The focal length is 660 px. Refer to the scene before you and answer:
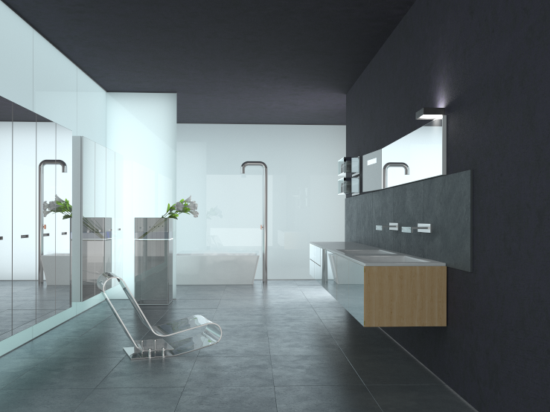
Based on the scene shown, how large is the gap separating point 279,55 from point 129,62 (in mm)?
2287

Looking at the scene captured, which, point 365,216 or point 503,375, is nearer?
point 503,375

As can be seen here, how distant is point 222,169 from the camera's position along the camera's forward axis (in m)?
16.0

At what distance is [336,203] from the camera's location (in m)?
16.1

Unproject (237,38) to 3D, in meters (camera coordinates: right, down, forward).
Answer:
(-0.48, -2.15, 8.52)

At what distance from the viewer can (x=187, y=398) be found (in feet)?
17.6

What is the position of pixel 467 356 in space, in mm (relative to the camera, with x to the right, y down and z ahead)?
(1538, 1207, 5224)

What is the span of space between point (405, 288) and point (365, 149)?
461cm

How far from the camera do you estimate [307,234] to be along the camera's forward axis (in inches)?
631

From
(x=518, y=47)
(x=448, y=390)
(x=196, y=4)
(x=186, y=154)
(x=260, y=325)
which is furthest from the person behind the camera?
(x=186, y=154)

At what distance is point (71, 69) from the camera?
9785mm

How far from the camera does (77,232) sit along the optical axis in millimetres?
8855

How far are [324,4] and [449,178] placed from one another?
2.62 metres

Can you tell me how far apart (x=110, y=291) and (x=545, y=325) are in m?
9.45

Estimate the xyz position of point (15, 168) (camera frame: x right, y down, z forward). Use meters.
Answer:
(-2.48, -0.36, 6.38)

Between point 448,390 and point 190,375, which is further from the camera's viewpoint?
point 190,375

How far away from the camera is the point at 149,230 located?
11.3 m

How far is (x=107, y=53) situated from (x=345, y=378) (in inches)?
229

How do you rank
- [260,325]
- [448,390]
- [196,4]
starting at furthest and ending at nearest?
[260,325] > [196,4] > [448,390]

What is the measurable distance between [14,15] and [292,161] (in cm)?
924

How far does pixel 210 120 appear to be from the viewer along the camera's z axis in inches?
615

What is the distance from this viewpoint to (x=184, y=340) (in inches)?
299

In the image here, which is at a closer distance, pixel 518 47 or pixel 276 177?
pixel 518 47
